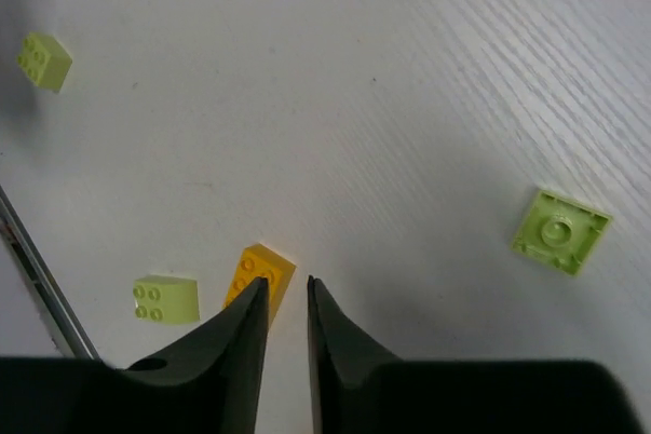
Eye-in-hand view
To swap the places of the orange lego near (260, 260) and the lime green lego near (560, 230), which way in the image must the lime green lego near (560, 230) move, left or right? left
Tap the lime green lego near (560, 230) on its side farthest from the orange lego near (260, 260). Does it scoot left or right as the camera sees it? left
